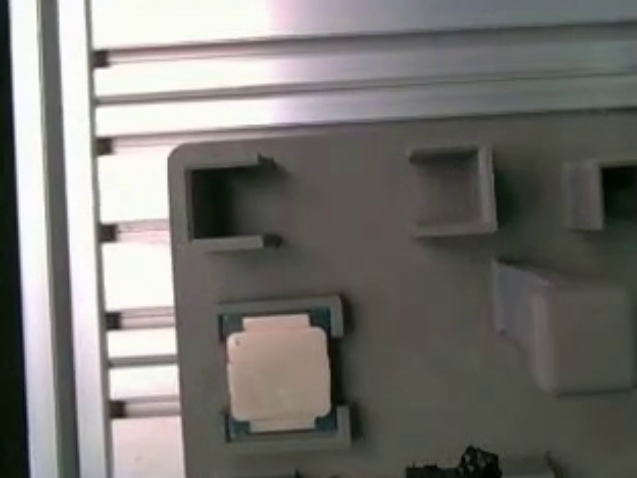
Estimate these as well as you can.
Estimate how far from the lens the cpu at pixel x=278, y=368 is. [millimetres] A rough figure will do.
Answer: 351 mm
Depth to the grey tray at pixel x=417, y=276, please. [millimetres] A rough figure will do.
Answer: 360 mm
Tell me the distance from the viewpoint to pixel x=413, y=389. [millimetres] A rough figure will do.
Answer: 363 mm
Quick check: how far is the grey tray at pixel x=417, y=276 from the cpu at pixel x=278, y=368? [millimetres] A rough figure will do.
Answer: 72 mm
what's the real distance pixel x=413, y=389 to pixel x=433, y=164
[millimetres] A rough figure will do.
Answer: 100 mm
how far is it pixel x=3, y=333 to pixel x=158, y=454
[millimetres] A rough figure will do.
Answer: 950 mm
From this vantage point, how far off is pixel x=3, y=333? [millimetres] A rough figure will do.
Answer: 1245 mm
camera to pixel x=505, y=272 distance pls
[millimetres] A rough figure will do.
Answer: 338 mm
